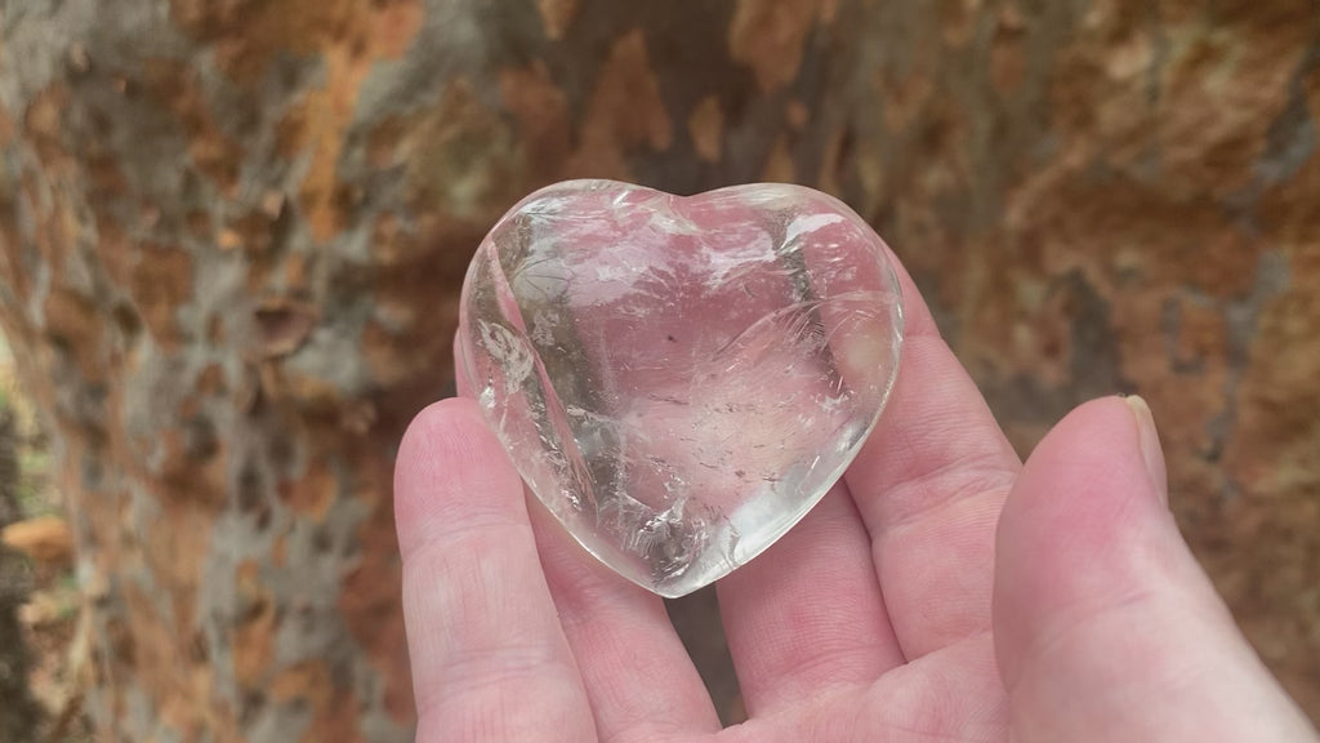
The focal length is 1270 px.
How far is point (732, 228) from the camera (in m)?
0.144
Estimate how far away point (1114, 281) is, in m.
0.165
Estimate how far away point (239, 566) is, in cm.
17.4
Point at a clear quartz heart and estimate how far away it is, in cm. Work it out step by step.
Position in the image: (679, 363)
Opposite edges: (462, 366), (897, 359)
Span in pixels = sqrt((897 - 462)^2 + (366 - 359)^2) = 435 px
True span: about 4.9 cm
Distance from the camera = focal length * true span / span in pixels = 1270 * 4.9 / 435 = 14.3 cm
